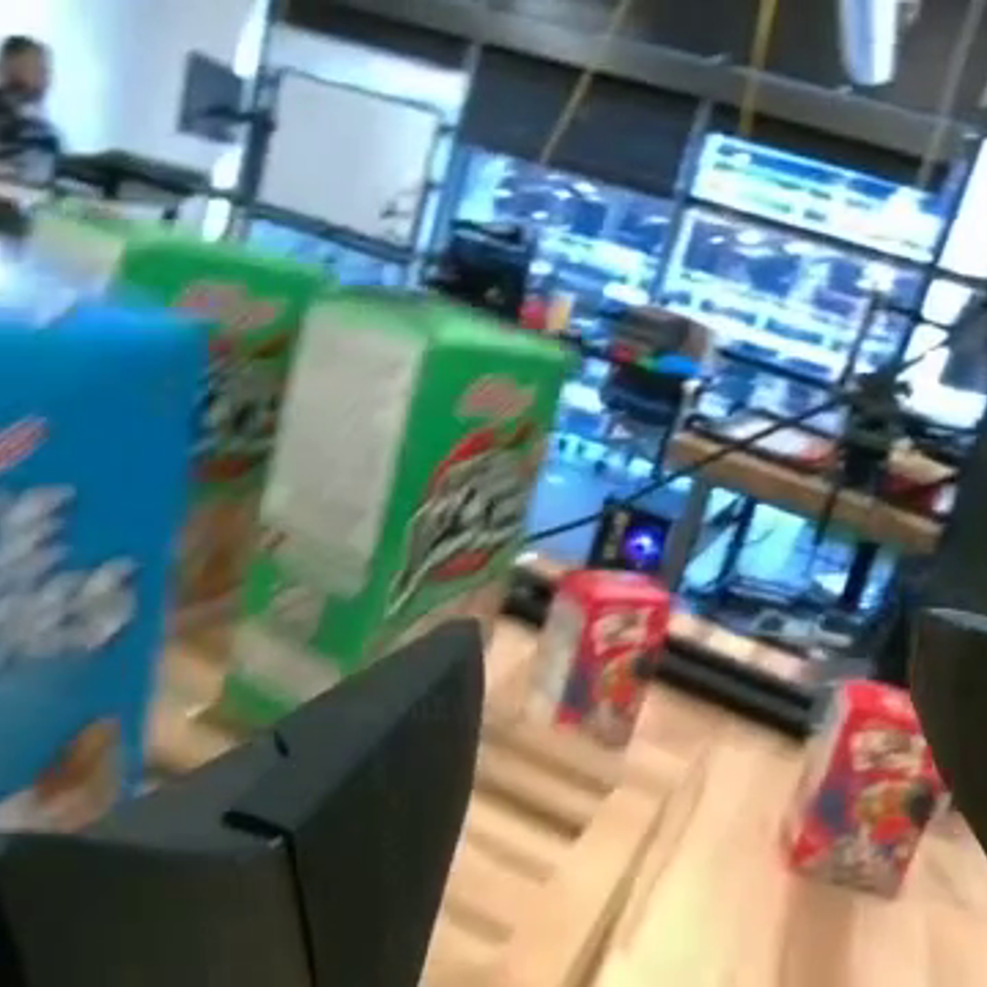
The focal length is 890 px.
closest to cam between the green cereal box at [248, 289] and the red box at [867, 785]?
green cereal box

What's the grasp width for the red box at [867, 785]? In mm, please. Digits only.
83

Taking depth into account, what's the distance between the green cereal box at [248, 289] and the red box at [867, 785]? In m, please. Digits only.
0.469

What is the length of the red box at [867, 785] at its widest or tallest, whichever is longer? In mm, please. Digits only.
132

